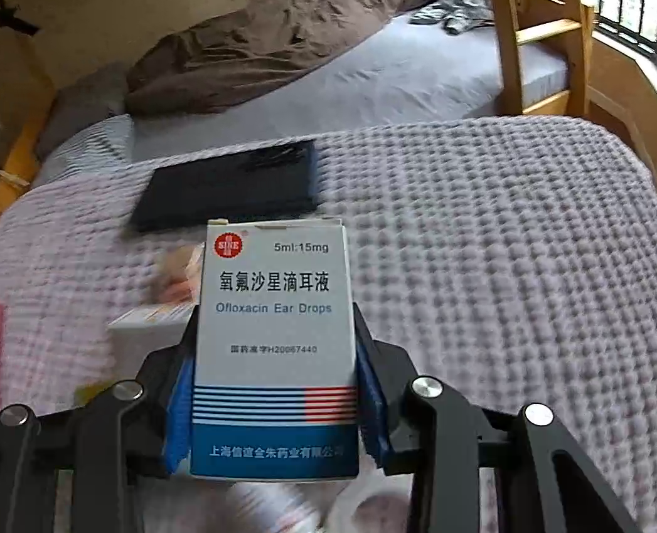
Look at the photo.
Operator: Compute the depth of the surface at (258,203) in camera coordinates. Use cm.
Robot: 26.9 centimetres
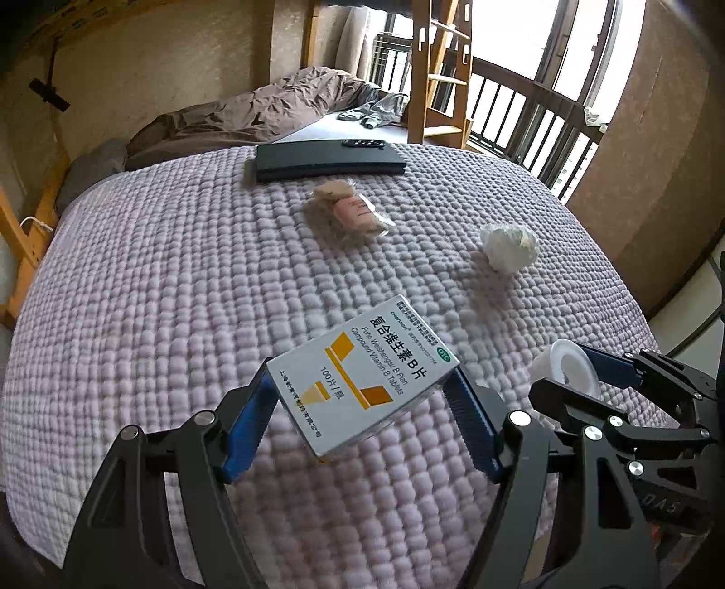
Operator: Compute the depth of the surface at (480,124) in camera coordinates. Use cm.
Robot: 171.2 centimetres
